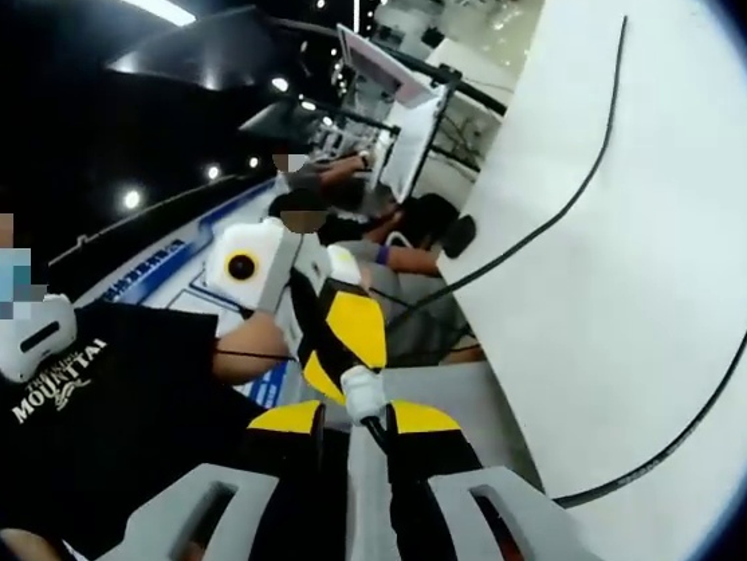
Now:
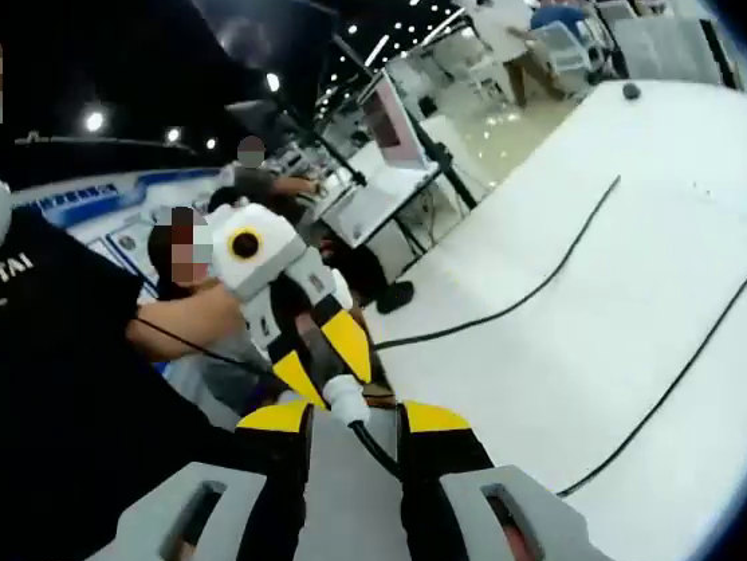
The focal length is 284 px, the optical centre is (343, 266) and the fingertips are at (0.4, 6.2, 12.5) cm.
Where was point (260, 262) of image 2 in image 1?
[265, 273]
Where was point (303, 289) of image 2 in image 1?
[310, 280]
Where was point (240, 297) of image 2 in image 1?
[267, 310]
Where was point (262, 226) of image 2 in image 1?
[248, 242]
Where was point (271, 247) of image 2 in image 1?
[266, 257]
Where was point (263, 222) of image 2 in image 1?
[248, 238]
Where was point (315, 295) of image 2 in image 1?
[318, 284]
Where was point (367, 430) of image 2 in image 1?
[381, 424]
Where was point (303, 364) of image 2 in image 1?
[322, 361]
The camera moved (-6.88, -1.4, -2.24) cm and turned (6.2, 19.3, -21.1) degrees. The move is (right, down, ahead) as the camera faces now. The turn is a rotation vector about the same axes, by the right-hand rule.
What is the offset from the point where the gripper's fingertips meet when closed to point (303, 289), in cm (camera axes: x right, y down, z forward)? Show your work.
In image 1: (310, 280)
Lens distortion: small
Corrected for the turn = (310, 280) rotated by (-6.2, -19.3, 21.1) degrees = (197, 280)
Parallax in x = 197 − 303 = -106 px
Pixels from centre = 197 − 343 = -146 px
Depth = (focal length × move right − pixels from centre × move ahead) ÷ parallax = (284 × (-6.88) − (-146) × (-2.24)) ÷ (-106) = (-1953.92 − 327.04) ÷ (-106) = -2280.96 ÷ (-106) = 21.5 cm
Right of the camera = (x − centre x) × depth ÷ focal length = (303 − 343) × 21.5 ÷ 284 = -3.0 cm
Down from the camera = (y − centre y) × depth ÷ focal length = (289 − 266) × 21.5 ÷ 284 = 1.7 cm
Offset = (right, down, depth) − fingertips = (-3.0, 1.7, 21.5) − (0.4, 6.2, 12.5) = (-3.4, -4.5, 9.0) cm
Between the fingers? no
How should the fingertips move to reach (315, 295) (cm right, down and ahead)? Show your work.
In image 1: (318, 284)
Lens distortion: small
Corrected for the turn = (318, 284) rotated by (-6.2, -19.3, 21.1) degrees = (204, 288)
Parallax in x = 204 − 315 = -111 px
Pixels from centre = 204 − 343 = -139 px
Depth = (focal length × move right − pixels from centre × move ahead) ÷ parallax = (284 × (-6.88) − (-139) × (-2.24)) ÷ (-111) = (-1953.92 − 311.36) ÷ (-111) = -2265.28 ÷ (-111) = 20.4 cm
Right of the camera = (x − centre x) × depth ÷ focal length = (315 − 343) × 20.4 ÷ 284 = -2.0 cm
Down from the camera = (y − centre y) × depth ÷ focal length = (295 − 266) × 20.4 ÷ 284 = 2.1 cm
Offset = (right, down, depth) − fingertips = (-2.0, 2.1, 20.4) − (0.4, 6.2, 12.5) = (-2.4, -4.1, 7.9) cm
Between the fingers? no
